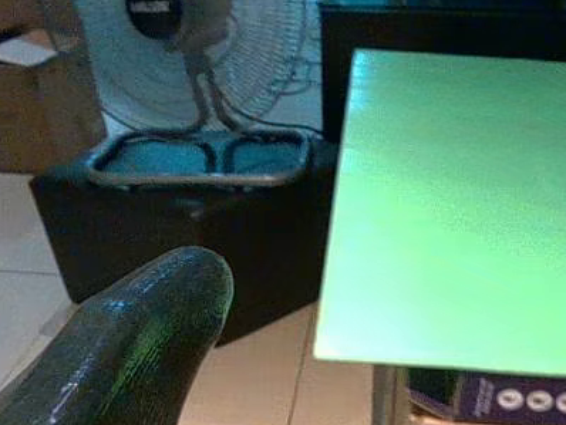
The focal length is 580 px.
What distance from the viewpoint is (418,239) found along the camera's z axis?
17.68 inches

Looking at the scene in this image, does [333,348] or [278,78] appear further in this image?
[278,78]

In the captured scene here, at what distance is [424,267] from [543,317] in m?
0.090

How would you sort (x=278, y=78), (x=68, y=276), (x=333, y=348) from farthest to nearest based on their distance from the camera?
(x=68, y=276), (x=278, y=78), (x=333, y=348)

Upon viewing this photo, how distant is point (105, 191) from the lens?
1.023m

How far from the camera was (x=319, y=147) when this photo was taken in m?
1.106

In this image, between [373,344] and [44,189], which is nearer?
[373,344]

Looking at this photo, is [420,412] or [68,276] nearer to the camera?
[420,412]

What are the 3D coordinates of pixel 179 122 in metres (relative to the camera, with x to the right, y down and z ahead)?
(-0.182, -0.160, 1.074)

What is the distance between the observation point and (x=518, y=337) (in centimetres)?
35.5

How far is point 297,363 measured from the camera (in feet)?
3.431

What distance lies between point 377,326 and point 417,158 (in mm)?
242

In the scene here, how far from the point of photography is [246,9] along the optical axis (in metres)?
0.921

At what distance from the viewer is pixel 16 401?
0.065 m

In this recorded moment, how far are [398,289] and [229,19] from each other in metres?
0.667

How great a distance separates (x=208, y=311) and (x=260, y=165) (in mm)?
958

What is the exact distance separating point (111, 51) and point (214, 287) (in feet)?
3.077

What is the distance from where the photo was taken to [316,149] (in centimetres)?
109.7

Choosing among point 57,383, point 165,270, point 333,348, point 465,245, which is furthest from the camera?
point 465,245

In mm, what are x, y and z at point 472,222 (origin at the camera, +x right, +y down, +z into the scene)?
(157, 8, 466)

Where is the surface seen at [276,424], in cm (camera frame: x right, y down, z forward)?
(-0.9, 34.6, 94.0)

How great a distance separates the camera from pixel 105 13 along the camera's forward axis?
921 millimetres

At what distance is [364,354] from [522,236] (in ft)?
0.606
